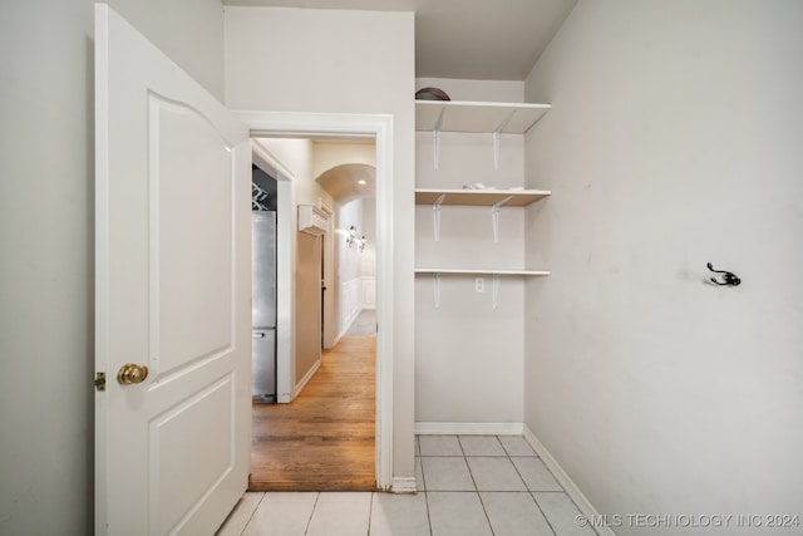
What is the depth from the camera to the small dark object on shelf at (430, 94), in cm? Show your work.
Opposite edges: (415, 95), (450, 97)
Physical span across the view ≈ 22.7 cm
Span in the image = √((450 - 415)² + (97 - 95)²) = 35 px
Focal length ≈ 320 px
Distance = focal length × physical span / span in the image = 320 × 22.7 / 35 = 207.5 cm
